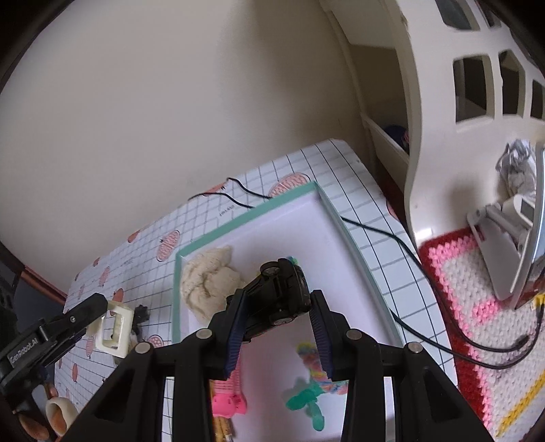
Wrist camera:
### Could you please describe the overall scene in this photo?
A black gripper is holding a dark, shiny object above a shallow white tray with a green rim, which contains a crumpled cream cloth and some colourful items. The tray rests on a surface covered with a grid pattern and reddish oval motifs, with a black cable running across it. A plain pale wall is behind, and a white plastic structure with rectangular openings stands on the right.

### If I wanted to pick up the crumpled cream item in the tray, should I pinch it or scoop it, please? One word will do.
Pinch

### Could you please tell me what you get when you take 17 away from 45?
It's 28

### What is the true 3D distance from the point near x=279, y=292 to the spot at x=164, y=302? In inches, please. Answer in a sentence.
I get 11 in.

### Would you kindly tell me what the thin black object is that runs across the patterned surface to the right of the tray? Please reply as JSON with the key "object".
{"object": "cable"}

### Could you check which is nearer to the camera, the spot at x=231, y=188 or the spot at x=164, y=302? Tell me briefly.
the spot at x=164, y=302

